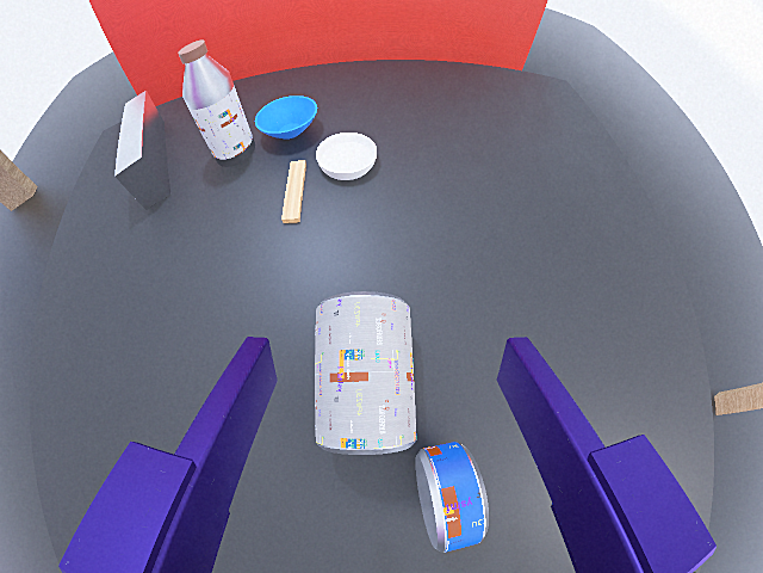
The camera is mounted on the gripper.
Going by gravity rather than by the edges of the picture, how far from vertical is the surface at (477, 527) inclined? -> 73 deg
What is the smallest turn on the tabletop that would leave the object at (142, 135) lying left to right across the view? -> 60 deg
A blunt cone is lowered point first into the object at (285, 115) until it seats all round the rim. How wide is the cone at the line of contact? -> 7.9 cm
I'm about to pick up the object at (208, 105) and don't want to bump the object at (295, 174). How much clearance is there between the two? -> 6.7 cm
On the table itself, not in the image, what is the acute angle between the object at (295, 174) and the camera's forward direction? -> 8 deg
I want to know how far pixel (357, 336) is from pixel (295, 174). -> 22.4 cm
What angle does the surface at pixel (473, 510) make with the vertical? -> 87 deg
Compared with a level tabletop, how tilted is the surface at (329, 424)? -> 39 deg
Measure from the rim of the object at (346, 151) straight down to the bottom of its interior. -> 1.3 cm
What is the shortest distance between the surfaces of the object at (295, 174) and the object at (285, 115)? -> 3.6 cm
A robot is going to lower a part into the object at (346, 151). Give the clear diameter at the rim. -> 6.9 cm
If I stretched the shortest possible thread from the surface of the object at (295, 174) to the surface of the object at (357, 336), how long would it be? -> 11.3 cm
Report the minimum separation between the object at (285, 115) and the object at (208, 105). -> 0.9 cm
